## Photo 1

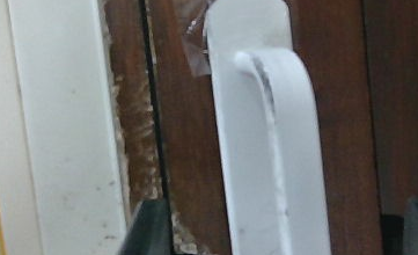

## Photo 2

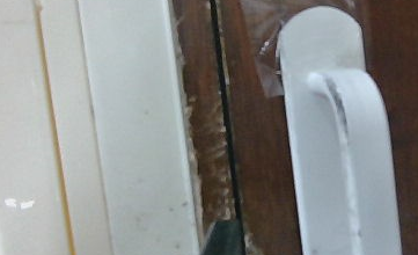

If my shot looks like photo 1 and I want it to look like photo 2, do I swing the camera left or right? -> left
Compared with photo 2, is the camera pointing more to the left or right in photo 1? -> right
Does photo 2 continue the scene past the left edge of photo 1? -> yes
